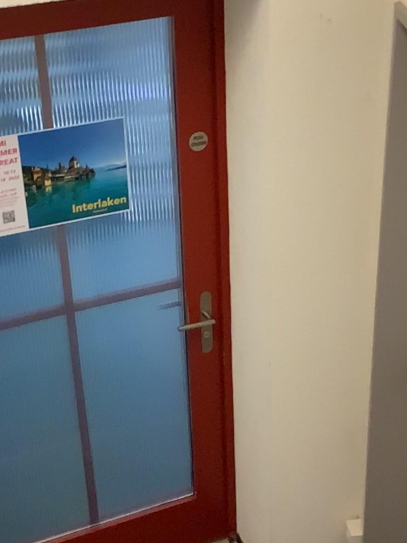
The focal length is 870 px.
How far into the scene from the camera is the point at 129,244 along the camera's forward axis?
8.78 feet

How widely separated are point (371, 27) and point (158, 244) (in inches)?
36.4

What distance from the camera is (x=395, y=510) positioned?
2849 millimetres

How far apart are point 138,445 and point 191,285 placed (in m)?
0.65

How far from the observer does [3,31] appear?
220 cm

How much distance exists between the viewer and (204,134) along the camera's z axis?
2.55 metres

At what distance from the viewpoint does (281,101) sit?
87.9 inches

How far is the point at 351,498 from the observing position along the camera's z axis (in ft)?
9.91

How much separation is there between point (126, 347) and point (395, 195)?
3.31 feet

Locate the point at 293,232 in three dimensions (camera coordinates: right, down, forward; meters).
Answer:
(0.25, -0.11, 2.43)

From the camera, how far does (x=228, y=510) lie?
3.26 m

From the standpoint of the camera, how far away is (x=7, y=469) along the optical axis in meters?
2.92

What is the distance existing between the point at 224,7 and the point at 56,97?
52 cm

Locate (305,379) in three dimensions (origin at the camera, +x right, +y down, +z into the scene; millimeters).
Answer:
(311, 328, 2709)

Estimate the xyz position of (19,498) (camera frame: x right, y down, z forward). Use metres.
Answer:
(-0.68, 0.83, 3.23)

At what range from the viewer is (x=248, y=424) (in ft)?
9.08
